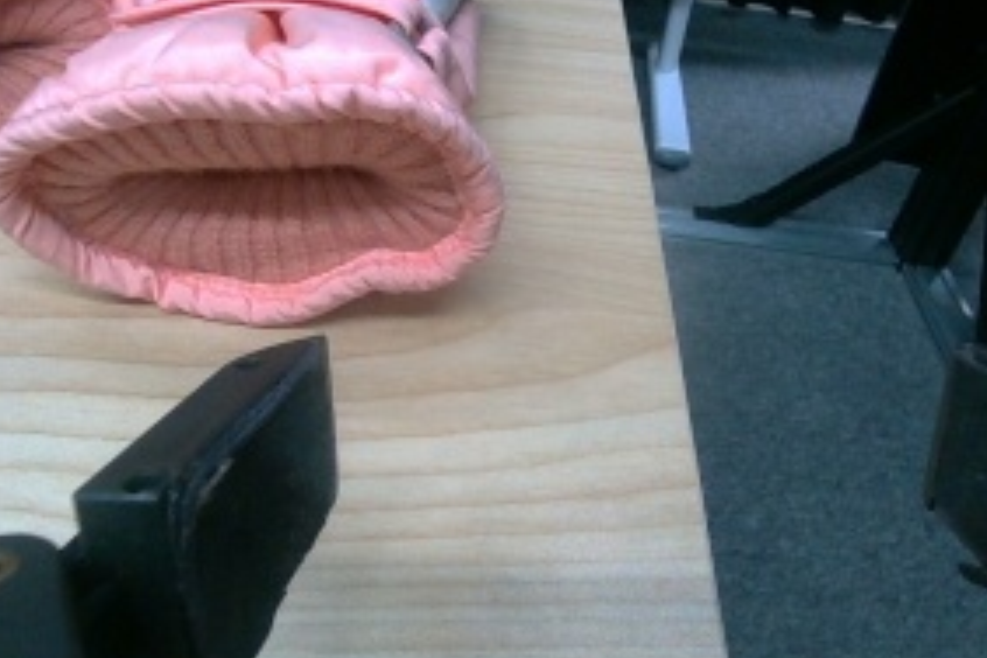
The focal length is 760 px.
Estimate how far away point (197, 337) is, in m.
0.163
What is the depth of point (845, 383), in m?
1.064
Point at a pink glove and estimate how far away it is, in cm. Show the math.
Location: (243, 166)
Edge pixels: (8, 126), (467, 126)
Size in pixels = 467 - 8 = 459 px
Real size ≈ 8.1 cm
Depth = focal length · real size / size in pixels = 760 · 8.1 / 459 = 13.4 cm
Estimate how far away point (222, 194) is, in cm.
15.6
